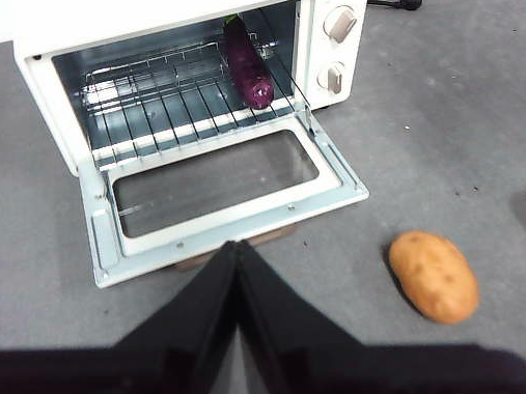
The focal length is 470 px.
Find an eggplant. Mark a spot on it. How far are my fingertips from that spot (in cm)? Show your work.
Where the fingertips would meet: pixel (240, 274), depth ~ 12.3 cm
Eggplant: pixel (252, 78), depth ~ 53.2 cm
Ahead = object depth - fingertip depth = 53.2 - 12.3 = 40.9 cm
Right of the fingertips ~ 1.7 cm
Down from the fingertips ~ -12.4 cm
Total distance = sqrt(ahead**2 + right**2 + down**2) = sqrt(40.9**2 + 1.7**2 + (-12.4)**2) = 42.8 cm
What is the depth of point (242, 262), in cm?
11.3
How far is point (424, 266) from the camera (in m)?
0.431
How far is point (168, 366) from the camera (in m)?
0.057
